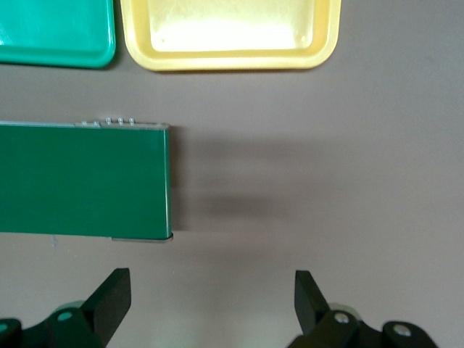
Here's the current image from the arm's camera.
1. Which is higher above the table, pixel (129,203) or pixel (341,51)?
pixel (129,203)
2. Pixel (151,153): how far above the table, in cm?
6.7
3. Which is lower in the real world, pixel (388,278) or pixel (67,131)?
pixel (388,278)
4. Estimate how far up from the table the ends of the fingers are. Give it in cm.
26.9
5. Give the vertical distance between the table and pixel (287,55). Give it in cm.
1.7
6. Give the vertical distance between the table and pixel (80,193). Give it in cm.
6.9
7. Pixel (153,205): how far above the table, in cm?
6.7
